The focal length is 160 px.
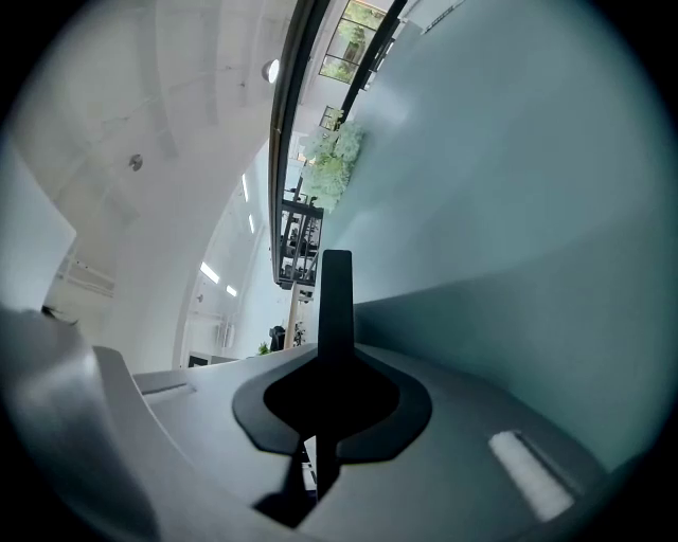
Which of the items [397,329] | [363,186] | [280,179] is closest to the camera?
[397,329]

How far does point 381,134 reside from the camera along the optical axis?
16.4 centimetres

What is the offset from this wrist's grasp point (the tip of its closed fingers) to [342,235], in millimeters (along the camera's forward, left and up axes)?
(139, -14, 97)

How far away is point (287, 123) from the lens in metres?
0.439

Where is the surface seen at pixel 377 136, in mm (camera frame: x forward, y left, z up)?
(176, -52, 170)

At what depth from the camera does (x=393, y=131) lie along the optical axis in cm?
13.6

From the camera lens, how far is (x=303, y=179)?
0.916 ft

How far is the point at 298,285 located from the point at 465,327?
1.668m

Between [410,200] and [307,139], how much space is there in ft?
0.770

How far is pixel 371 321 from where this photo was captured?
12.4 centimetres

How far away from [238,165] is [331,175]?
3859 millimetres

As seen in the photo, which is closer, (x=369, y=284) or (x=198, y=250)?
(x=369, y=284)

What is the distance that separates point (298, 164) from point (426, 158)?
589.2cm

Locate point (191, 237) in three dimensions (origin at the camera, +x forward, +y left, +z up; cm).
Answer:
(189.3, 222.6, 39.3)

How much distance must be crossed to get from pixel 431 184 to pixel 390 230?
0.154 ft

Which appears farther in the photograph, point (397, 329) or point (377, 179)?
point (377, 179)

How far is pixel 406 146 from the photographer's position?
4.46 inches

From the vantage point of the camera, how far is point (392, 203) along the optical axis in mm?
126

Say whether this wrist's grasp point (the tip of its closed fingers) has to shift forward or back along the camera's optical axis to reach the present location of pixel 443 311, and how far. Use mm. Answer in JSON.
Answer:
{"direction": "back", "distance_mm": 41}

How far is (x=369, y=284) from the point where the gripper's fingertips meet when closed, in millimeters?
60

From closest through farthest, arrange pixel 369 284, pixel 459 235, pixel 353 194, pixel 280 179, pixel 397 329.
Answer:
pixel 459 235 → pixel 397 329 → pixel 369 284 → pixel 353 194 → pixel 280 179

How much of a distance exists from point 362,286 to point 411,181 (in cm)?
10.0

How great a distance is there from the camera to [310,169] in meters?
0.260

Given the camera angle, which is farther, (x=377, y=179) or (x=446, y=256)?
(x=377, y=179)

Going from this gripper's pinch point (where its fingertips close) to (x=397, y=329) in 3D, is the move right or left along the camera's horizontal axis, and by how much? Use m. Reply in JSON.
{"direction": "right", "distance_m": 0.044}

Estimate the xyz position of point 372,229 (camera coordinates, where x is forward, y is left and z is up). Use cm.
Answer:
(15.4, -3.3, 3.4)

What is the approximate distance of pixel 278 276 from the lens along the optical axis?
1979 millimetres
